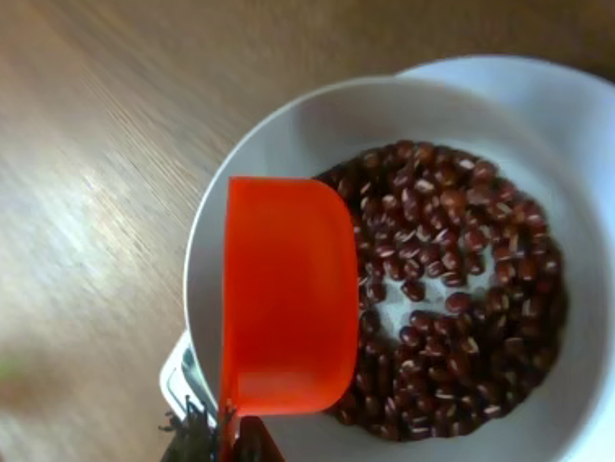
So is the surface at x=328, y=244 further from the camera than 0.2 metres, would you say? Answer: no
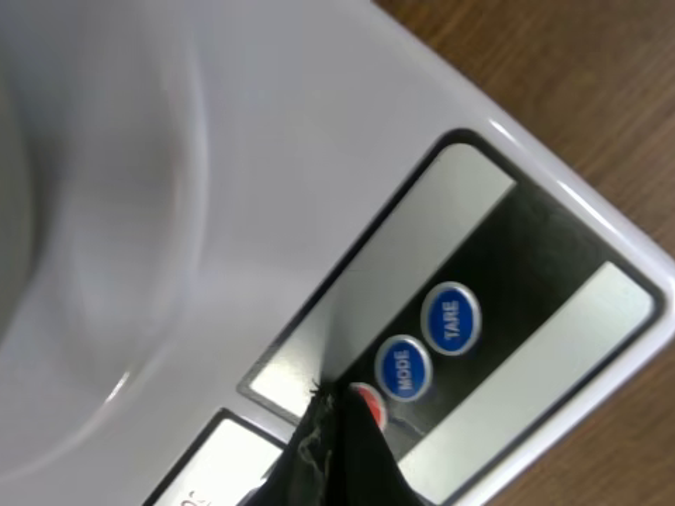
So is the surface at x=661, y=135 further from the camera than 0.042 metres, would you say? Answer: yes
